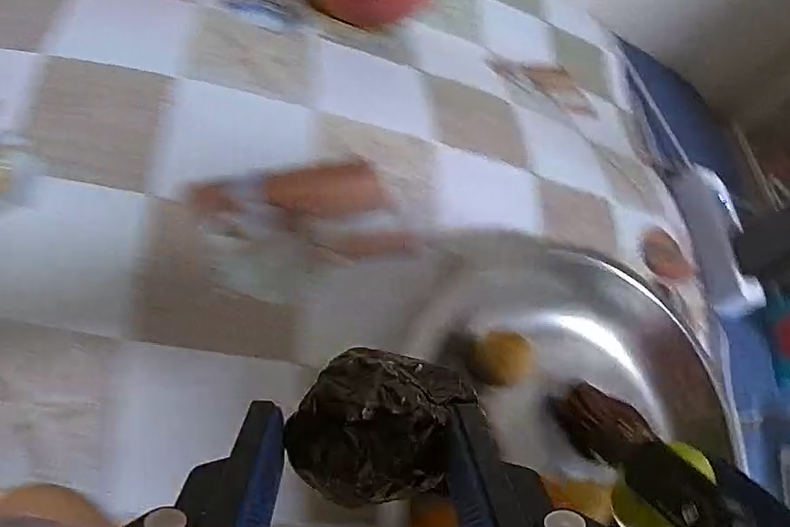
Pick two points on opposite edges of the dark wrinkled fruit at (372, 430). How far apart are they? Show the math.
Physical span ≈ 3.6 cm
Edges: (345, 506), (401, 355)
Span in the image = √((401 - 345)² + (506 - 355)²) = 161 px
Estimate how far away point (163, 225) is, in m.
0.212
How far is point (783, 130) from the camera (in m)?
0.542
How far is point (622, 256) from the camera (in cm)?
31.4
